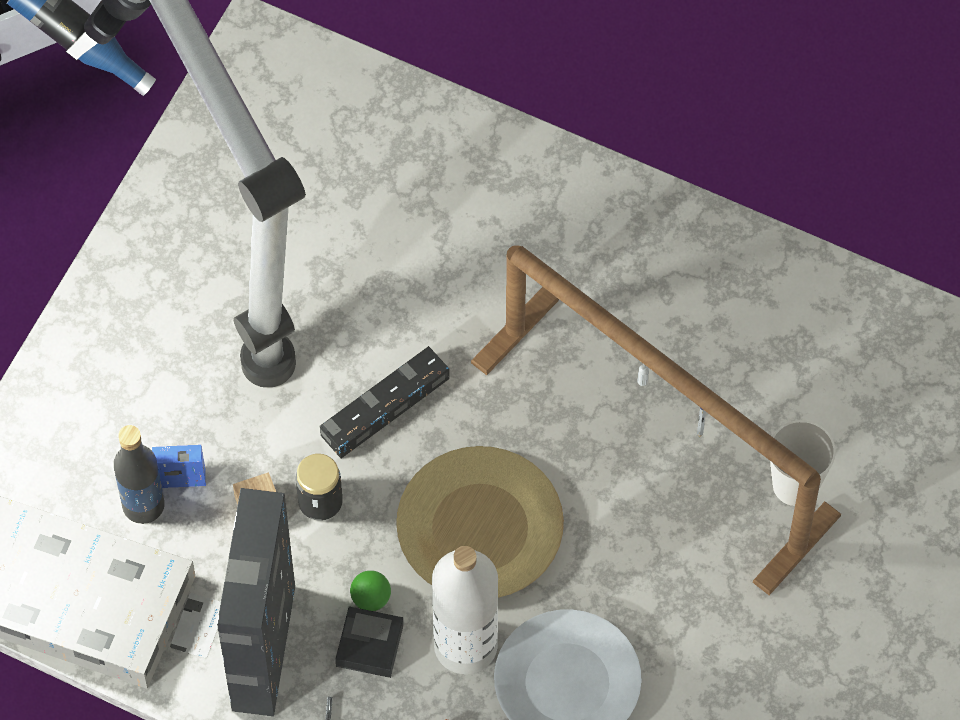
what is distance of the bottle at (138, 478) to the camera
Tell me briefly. Depth: 5.11 meters.
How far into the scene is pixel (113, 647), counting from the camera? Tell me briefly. That's 5.10 meters.
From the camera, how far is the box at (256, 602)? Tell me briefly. Its depth is about 4.84 meters.
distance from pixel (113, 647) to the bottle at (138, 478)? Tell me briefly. I'd say 0.23 meters.
